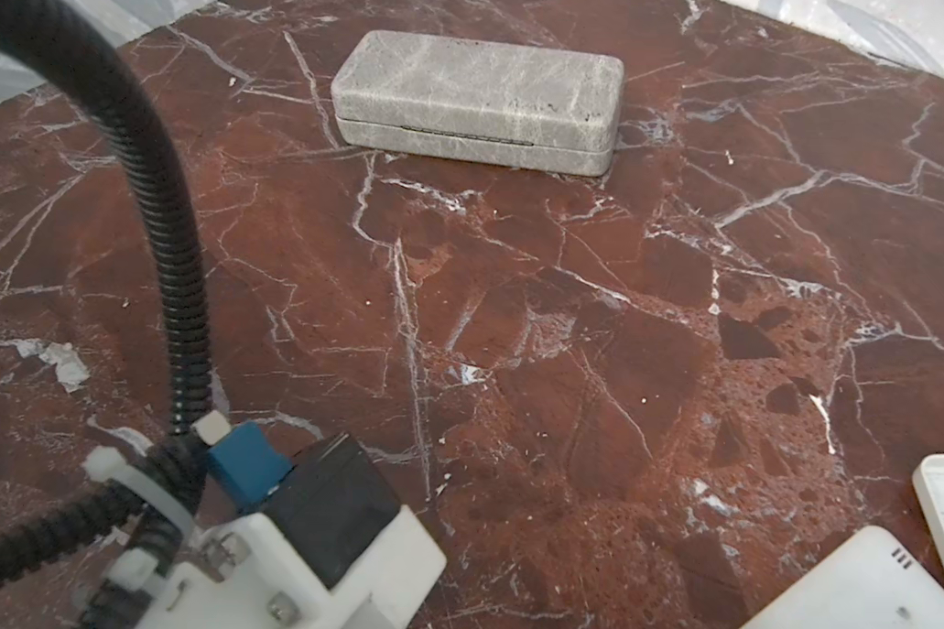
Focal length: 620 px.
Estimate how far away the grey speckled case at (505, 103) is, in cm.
34.8
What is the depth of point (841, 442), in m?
0.259
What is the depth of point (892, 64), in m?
0.420
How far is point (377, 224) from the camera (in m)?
0.333
